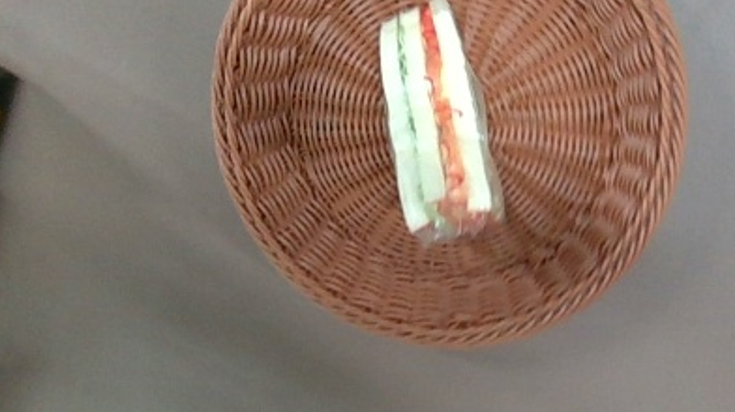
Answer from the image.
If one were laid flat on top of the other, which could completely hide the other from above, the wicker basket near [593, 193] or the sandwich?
The wicker basket.
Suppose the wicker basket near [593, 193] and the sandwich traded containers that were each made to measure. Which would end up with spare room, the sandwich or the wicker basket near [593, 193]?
The sandwich.
